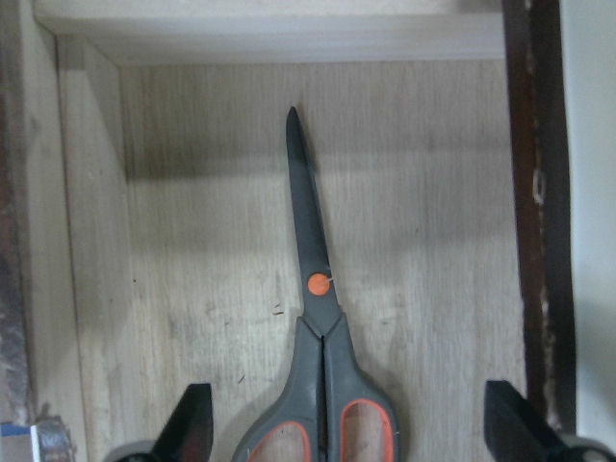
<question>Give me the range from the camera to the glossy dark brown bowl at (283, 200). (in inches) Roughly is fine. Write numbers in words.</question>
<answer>not in the image</answer>
